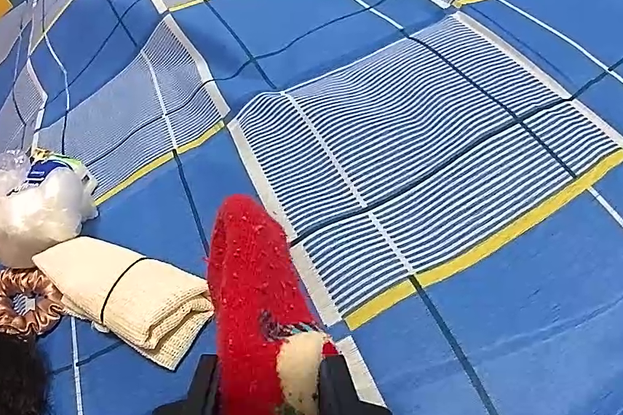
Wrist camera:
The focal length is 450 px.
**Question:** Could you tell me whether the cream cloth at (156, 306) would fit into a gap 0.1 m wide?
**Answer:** Yes.

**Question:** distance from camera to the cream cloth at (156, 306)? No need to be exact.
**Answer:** It's about 19 cm away.

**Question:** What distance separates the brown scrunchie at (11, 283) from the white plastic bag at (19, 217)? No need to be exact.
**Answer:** It comes to 6 cm.

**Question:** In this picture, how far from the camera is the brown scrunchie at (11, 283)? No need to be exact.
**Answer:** Maybe 27 cm.

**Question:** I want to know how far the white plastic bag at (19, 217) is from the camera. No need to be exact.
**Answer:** Roughly 23 cm.

